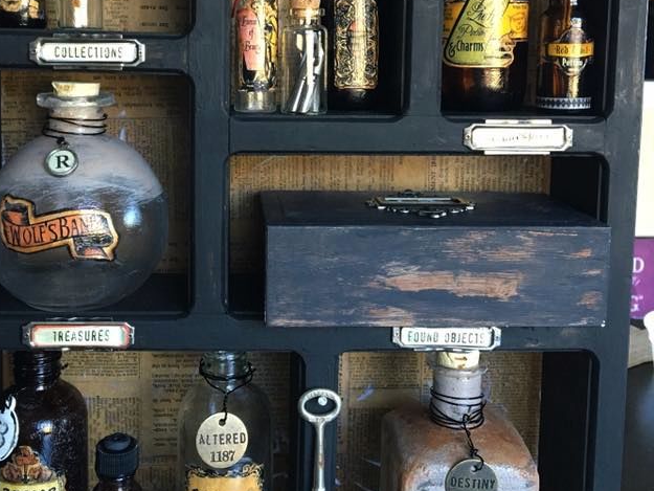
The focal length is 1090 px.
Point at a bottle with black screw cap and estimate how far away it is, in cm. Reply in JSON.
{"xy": [567, 30], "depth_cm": 50.6}
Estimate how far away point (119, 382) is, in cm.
57.4
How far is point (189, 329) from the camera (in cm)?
49.5
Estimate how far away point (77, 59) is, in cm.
48.1
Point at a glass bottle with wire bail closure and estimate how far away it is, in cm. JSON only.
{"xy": [225, 473], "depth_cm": 51.4}
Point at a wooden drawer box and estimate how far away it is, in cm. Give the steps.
Location: (433, 264)
Endpoints: (267, 258), (606, 267)
Size in pixels = √((606 - 267)² + (267 - 258)²) = 339 px
True size ≈ 15.1 cm
Distance from the camera = focal length × true size / size in pixels = 1090 × 15.1 / 339 = 48.6 cm
